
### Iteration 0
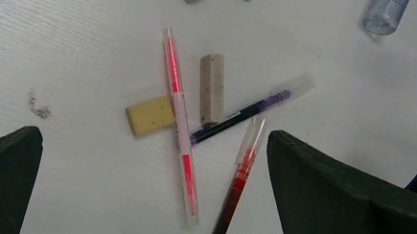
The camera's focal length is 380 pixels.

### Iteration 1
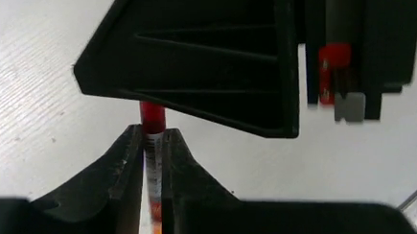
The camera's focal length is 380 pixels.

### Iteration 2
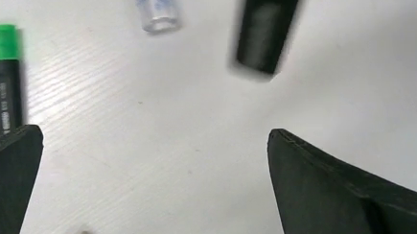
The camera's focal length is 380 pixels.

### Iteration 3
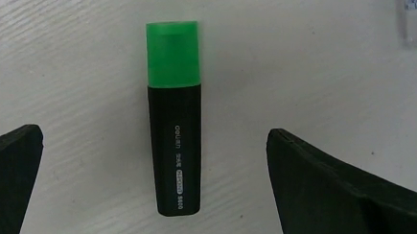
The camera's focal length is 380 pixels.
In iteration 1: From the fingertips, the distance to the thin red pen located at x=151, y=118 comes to 0.8 cm.
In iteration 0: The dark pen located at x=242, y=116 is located 17.8 cm from the end effector's fingertips.
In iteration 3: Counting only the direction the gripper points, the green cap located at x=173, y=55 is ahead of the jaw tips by 5.0 cm.
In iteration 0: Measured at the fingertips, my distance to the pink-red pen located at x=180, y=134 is 13.8 cm.
